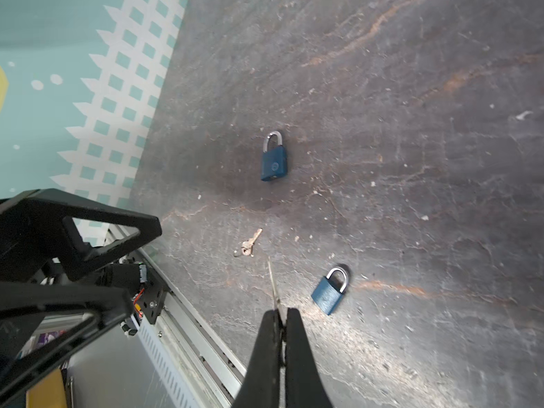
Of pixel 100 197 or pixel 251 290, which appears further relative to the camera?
pixel 100 197

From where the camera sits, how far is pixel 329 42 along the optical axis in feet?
0.941

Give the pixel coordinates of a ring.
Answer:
[248, 245]

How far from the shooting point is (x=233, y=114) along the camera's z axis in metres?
0.398

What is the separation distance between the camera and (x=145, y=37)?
0.660m

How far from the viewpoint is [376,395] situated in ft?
0.639

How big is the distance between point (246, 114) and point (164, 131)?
30.4 cm

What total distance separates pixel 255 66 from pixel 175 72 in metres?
0.331

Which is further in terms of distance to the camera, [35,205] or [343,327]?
[343,327]

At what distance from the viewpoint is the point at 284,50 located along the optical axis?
13.36 inches

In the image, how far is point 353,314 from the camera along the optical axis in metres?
0.217

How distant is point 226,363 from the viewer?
317 millimetres

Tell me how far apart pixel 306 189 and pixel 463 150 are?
150 millimetres

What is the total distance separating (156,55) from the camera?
2.258 feet

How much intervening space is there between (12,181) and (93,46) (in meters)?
0.356

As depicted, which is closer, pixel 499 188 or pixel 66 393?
pixel 499 188

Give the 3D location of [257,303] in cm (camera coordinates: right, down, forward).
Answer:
(-1.8, 11.5, 29.5)

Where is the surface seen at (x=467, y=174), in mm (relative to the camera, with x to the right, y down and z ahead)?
(155, -22, 176)
